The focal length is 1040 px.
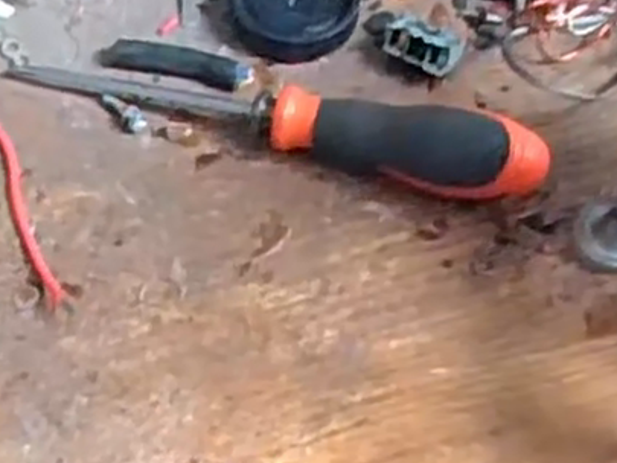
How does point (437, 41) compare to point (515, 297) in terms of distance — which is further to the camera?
point (437, 41)

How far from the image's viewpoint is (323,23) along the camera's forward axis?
438 mm

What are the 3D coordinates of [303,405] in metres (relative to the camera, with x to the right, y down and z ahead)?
(-0.002, 0.061, 0.364)

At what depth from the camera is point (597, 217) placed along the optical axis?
1.286ft

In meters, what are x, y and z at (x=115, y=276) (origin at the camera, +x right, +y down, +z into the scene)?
(-0.073, 0.017, 0.388)

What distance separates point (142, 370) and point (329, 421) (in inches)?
2.75

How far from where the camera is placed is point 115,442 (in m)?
0.36

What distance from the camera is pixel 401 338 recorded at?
0.38m

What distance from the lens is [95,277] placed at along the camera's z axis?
1.274ft

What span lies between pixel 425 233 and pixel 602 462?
103mm

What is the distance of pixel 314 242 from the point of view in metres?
0.40

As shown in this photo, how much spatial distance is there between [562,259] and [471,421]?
0.242 feet

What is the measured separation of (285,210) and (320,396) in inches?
3.01

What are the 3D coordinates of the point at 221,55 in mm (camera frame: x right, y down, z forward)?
(-37, -74, 438)

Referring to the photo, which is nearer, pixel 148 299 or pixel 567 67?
pixel 148 299

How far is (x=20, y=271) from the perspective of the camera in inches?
15.28

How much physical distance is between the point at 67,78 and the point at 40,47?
0.02 metres

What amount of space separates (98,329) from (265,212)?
79mm

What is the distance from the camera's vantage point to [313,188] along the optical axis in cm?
40.6

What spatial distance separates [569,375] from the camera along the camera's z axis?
1.220ft
